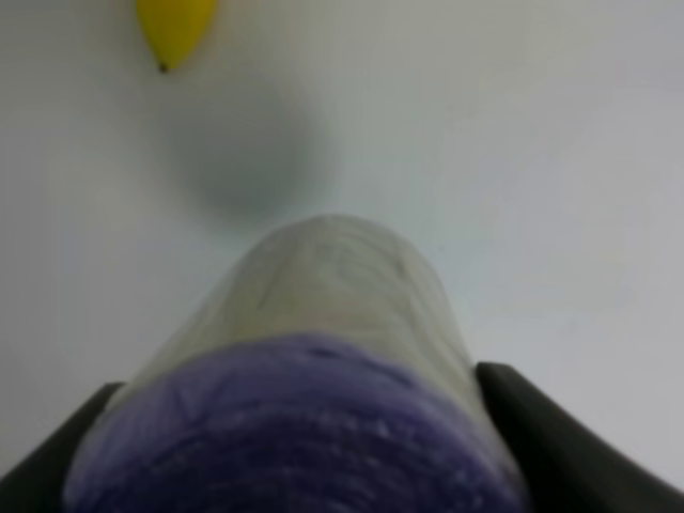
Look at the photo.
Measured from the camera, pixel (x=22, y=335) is 282 millimetres away.
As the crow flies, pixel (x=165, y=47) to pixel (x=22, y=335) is 136 millimetres.
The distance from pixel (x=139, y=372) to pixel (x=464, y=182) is 160 millimetres.
